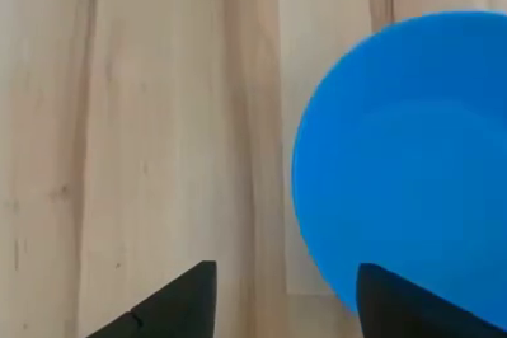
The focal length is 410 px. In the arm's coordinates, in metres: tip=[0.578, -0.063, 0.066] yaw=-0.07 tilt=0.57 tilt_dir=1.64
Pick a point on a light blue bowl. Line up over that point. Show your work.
Light blue bowl: pixel (477, 167)
Going straight down, the gripper lands at: (297, 283)
Error right in the image ≈ 0.081 m
Error up in the image ≈ 0.051 m
Image right, in the arm's axes = (cos(yaw), sin(yaw)) = (cos(-0.07), sin(-0.07)) = (0.998, -0.070)
Image up, in the arm's axes = (-sin(yaw), cos(yaw)) = (0.070, 0.998)
Move = error right × image right + error up × image up = 0.081 × (0.998, -0.070) + 0.051 × (0.070, 0.998) = (0.084, 0.045) m
Goal = tip + move = (0.578, -0.063) + (0.084, 0.045) = (0.662, -0.018) m
Distance to move = √(0.084² + 0.045²) = 0.095 m
Lined up to begin with (within 0.02 m)? 0.095 ≥ 0.02, so no
